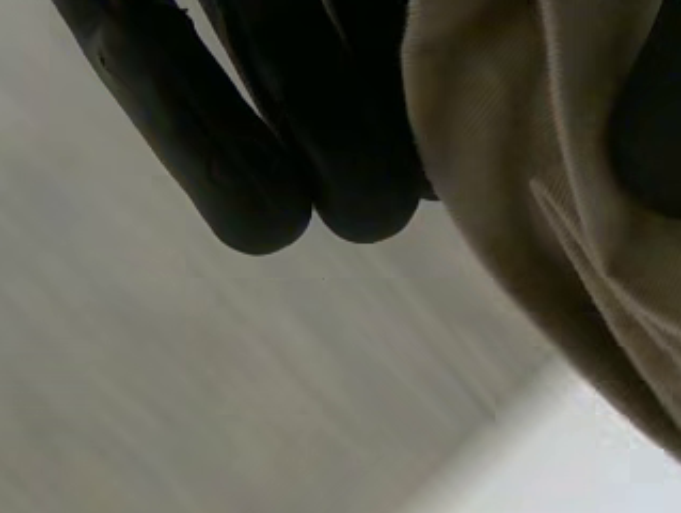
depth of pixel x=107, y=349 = 64.0 cm.
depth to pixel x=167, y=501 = 66.5 cm.
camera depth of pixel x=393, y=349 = 70.9 cm.
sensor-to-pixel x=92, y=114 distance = 61.6 cm.
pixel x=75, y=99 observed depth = 61.2 cm.
